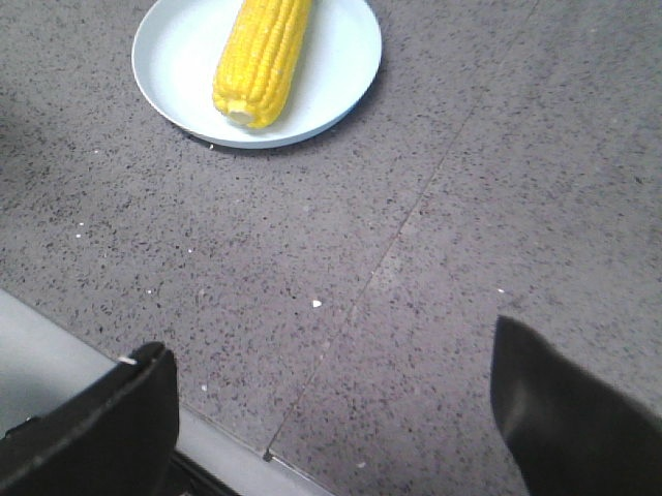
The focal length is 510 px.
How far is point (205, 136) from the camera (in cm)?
34.8
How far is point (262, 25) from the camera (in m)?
0.35
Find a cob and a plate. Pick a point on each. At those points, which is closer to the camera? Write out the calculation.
Cob: at (256, 67), depth ~ 33.6 cm
Plate: at (180, 38), depth ~ 40.7 cm
Depths: 33.6 < 40.7
Closer: cob
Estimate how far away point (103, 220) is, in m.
0.34
